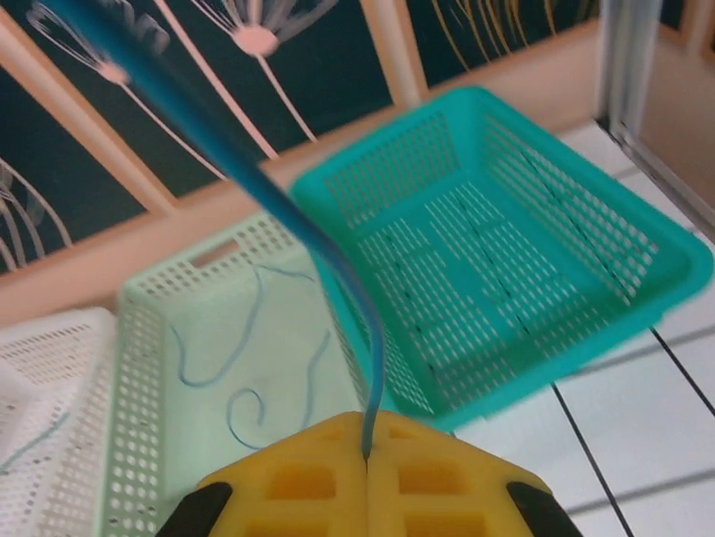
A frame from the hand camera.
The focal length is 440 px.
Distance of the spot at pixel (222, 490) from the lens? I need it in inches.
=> 2.4 inches from the camera.
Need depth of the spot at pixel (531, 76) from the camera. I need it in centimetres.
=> 53.3 centimetres or so.
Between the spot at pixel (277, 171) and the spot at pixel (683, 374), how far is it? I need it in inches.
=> It comes to 19.0 inches.
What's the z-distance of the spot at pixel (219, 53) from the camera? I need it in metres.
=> 0.457 metres.
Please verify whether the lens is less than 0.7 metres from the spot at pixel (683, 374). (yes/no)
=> Yes
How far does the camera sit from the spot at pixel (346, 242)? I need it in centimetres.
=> Roughly 56.9 centimetres from the viewpoint.
